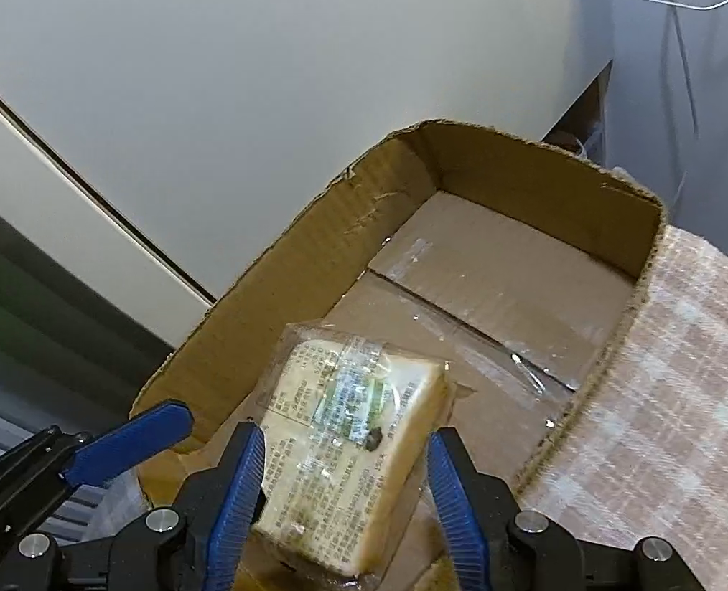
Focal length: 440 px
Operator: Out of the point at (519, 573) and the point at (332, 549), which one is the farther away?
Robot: point at (332, 549)
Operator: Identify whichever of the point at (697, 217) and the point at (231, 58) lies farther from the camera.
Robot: point at (697, 217)
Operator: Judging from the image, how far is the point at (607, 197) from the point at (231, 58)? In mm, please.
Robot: 216
